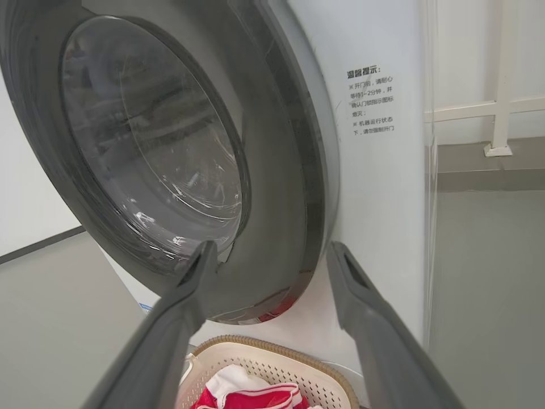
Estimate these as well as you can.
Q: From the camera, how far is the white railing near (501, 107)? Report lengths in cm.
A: It's 96 cm away.
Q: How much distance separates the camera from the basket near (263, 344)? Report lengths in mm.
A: It's roughly 445 mm from the lens.
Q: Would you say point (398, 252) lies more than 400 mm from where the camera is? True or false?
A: false
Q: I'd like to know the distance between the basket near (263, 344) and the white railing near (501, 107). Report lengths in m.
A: Roughly 1.09 m.
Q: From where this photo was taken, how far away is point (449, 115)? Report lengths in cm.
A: Roughly 105 cm from the viewpoint.
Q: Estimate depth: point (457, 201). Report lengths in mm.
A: It's roughly 858 mm from the lens.
